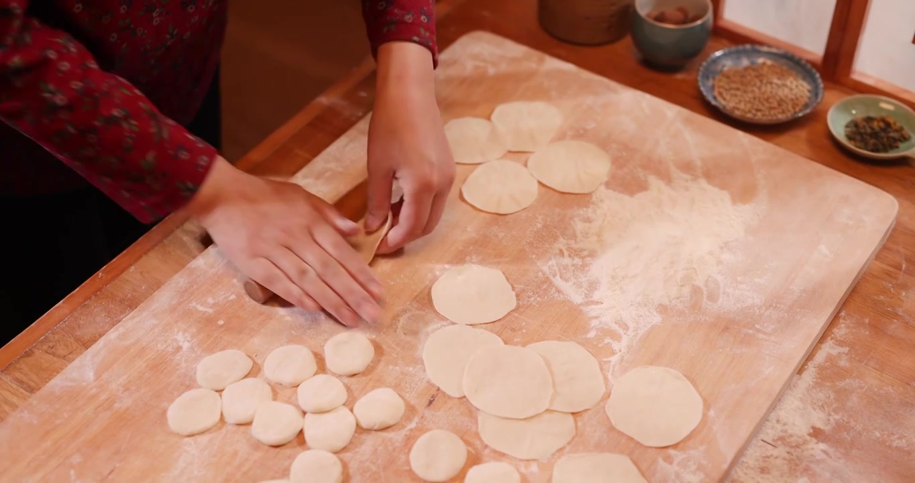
the ceramic bowl at (755,58) tip-to-tip length	129 millimetres.
the round dough wrapper at (654,405) est. width	76 millimetres.
the round dough wrapper at (654,405) range from camera	1002 millimetres.
